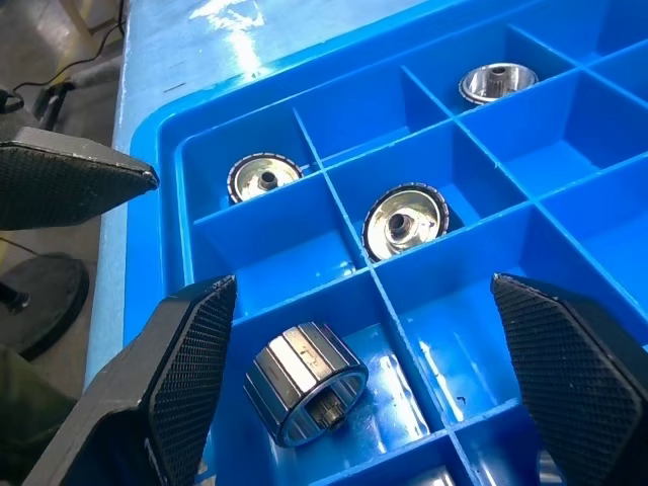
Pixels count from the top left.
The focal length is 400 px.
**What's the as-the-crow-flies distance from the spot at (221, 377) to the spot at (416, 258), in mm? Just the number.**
71

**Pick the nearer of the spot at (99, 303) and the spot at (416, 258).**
spot at (416, 258)

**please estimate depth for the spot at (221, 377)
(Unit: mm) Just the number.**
90

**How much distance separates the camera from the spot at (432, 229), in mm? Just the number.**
145

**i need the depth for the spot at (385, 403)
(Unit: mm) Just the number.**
136

